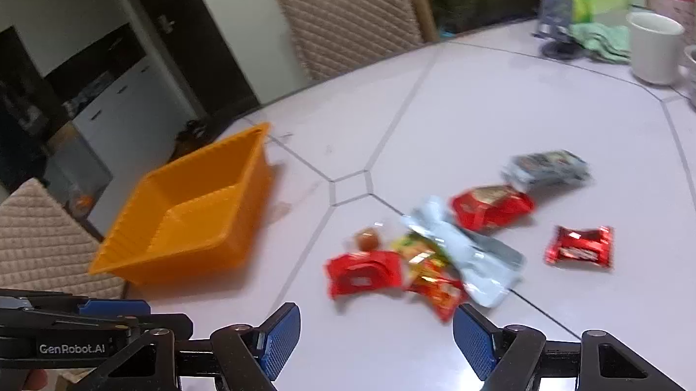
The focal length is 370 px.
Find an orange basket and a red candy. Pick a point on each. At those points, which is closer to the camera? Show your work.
Orange basket: pixel (191, 216), depth ≈ 51.2 cm
Red candy: pixel (376, 269), depth ≈ 30.0 cm
Compare the depths: 30.0 < 51.2
Closer to the camera: red candy
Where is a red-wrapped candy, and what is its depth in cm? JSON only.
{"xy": [591, 245], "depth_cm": 25.5}
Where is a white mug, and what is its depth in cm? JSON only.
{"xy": [656, 35], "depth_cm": 31.7}
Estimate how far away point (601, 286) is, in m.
0.243
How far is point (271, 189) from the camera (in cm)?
48.1
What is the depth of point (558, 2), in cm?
44.2
